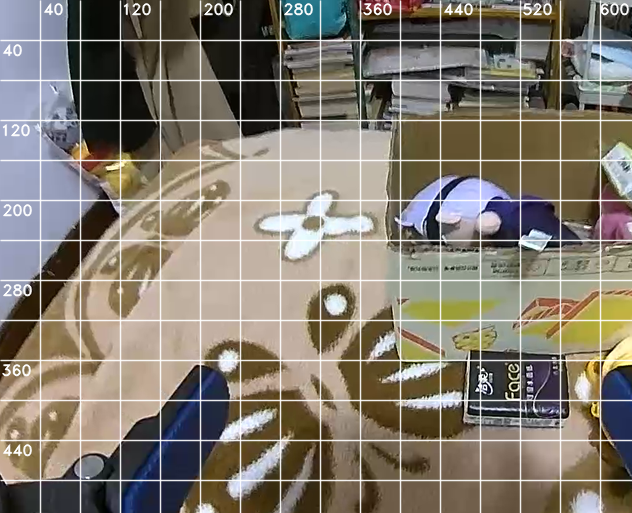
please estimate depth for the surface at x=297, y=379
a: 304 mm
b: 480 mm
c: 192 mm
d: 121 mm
a
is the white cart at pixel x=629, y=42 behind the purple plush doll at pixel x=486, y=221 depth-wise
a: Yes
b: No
a
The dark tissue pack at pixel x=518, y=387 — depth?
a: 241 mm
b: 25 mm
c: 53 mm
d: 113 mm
a
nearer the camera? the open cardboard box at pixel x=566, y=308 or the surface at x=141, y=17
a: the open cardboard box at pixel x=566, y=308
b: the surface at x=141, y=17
a
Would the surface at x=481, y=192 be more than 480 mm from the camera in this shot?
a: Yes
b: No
b
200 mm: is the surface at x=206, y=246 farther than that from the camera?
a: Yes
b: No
a
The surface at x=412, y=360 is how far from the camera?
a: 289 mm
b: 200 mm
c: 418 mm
a
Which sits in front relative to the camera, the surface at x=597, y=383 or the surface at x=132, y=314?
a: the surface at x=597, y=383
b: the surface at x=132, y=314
a
